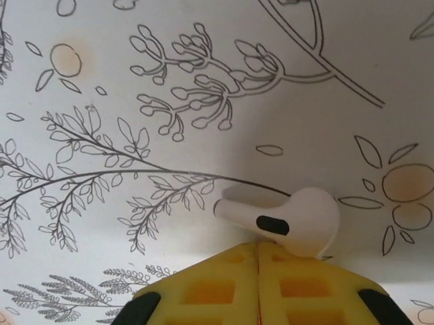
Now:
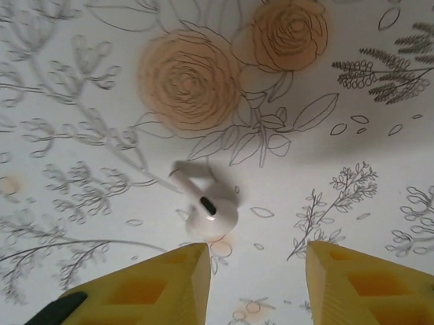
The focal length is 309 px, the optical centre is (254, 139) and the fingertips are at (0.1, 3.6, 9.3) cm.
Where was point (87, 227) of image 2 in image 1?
[185, 149]
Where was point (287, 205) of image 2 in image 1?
out of view
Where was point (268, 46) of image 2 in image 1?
out of view
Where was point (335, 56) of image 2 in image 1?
out of view
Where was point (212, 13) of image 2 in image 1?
out of view
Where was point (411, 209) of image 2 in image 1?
out of view
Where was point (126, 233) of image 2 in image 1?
[250, 167]
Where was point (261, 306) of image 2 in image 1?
out of view
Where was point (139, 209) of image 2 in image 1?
[286, 126]
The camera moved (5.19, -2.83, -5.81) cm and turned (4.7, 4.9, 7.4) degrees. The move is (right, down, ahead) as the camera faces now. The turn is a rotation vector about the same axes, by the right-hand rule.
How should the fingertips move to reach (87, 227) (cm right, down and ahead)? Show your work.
In image 1: (185, 149)
Lens distortion: small
Corrected for the turn = (185, 149) rotated by (-4.7, -4.9, -7.4) degrees = (160, 186)
Disparity in x = 160 - 87 = 73 px
Pixels from centre = 160 - 254 = -94 px
Depth = (focal length * move right - pixels from centre * move ahead) / disparity = (309 * 5.19 - (-94) * (-5.81)) / 73 = (1603.71 - 546.14) / 73 = 1057.57 / 73 = 14.5 cm
Right of the camera ≈ -8.0 cm
Down from the camera ≈ 4.2 cm
From the fingertips = (right, down, depth) - fingertips = (-8.0, 4.2, 14.5) - (0.1, 3.6, 9.3) = (-8.1, 0.6, 5.2) cm
Between the fingers? no
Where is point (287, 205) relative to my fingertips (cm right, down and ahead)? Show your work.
In image 1: out of view, so can't triangulate
Estimated depth ≈ 13.0 cm
Right of the camera = (x - centre x) * depth / focal length = (287 - 254) * 13.0 / 309 = 1.4 cm
Down from the camera = (y - centre y) * depth / focal length = (205 - 139) * 13.0 / 309 = 2.8 cm
From the fingertips = (right, down, depth) - fingertips = (1.4, 2.8, 13.0) - (0.1, 3.6, 9.3) = (1.3, -0.8, 3.7) cm
Between the fingers? no
